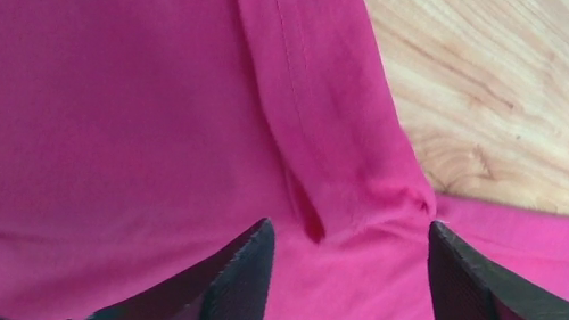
<question>Moving forward 6 cm along where it's aimed, does the hand stay short of the cloth @ (183, 89)?</question>
<answer>No.</answer>
<question>Is the cloth @ (183, 89) positioned to the left or right of the gripper in this frame?</question>
<answer>Left.</answer>
